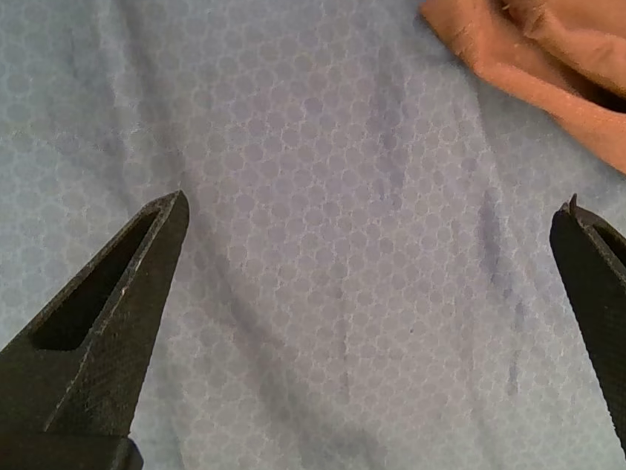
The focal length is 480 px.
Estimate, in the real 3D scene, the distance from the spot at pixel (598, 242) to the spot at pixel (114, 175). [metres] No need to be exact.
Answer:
Around 0.16 metres.
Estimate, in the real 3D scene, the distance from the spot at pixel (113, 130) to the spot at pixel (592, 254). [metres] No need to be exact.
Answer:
Around 0.16 metres.
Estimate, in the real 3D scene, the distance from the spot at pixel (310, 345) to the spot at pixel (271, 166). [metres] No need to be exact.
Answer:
Around 0.07 metres.
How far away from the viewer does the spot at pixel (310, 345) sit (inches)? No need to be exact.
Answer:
About 8 inches.
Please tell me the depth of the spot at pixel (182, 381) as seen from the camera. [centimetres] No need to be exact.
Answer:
That's 19 centimetres.
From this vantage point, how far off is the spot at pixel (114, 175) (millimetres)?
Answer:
179 millimetres, roughly.
